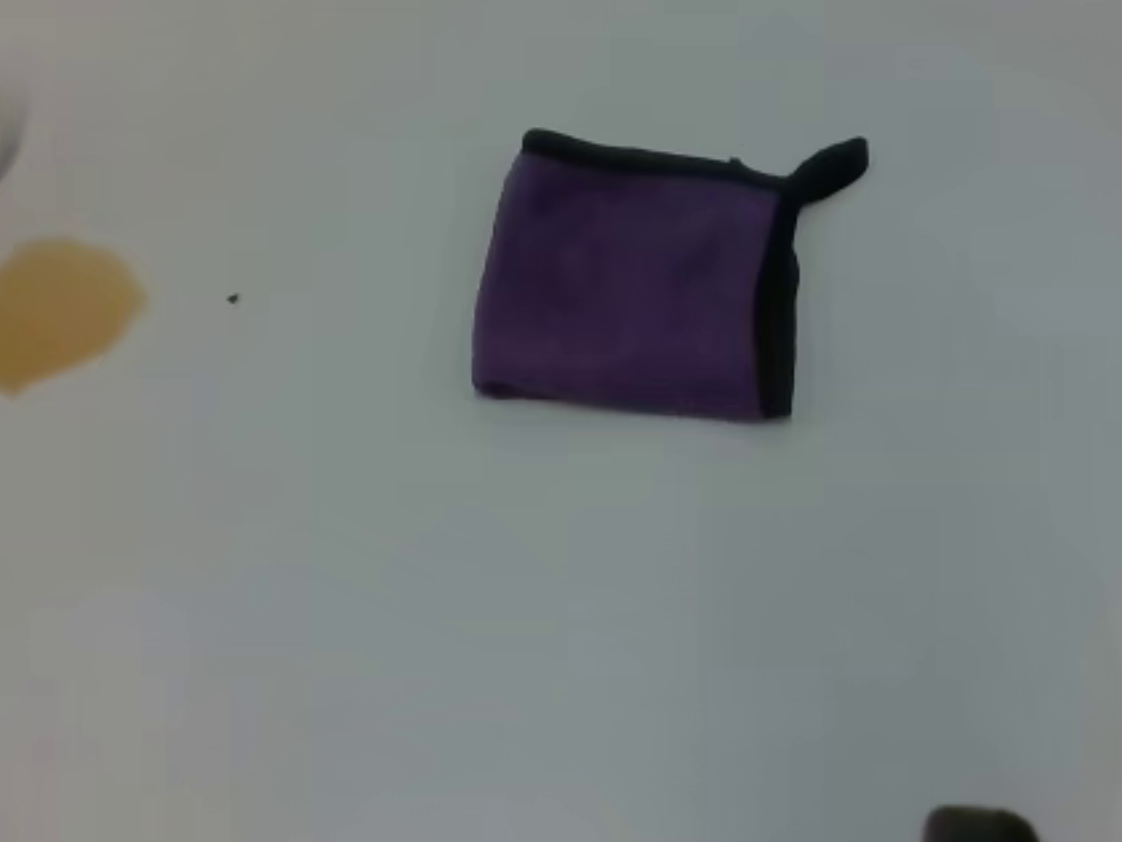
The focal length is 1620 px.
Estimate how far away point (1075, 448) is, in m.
0.564
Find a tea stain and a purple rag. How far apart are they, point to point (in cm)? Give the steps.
Tea stain: pixel (57, 305), depth ~ 59.5 cm
Purple rag: pixel (638, 278), depth ~ 58.9 cm
Difference across the image ~ 21.2 cm
Depth difference = 59.5 - 58.9 = 0.6 cm
Total distance = sqrt(difference across the image**2 + depth difference**2) = sqrt(21.2**2 + 0.6**2) = 21.2 cm
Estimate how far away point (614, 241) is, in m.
0.598
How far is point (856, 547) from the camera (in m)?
0.543
